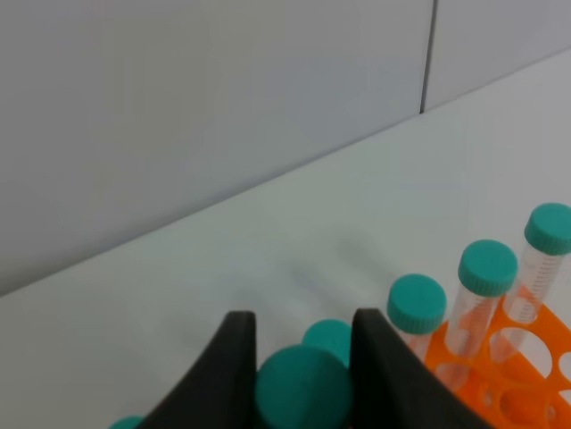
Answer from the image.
Would a 10 mm gap between the fingers be too small for the teal cap at (417,298)? Answer in JSON.
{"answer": true}

Should the teal cap at (417,298) be moved right or left so that it lands in the horizontal middle of the photo? Answer in JSON.
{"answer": "left"}

Which direction must the test tube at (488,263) be moved, horizontally, to be centred in the photograph? Answer in JSON.
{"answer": "left"}

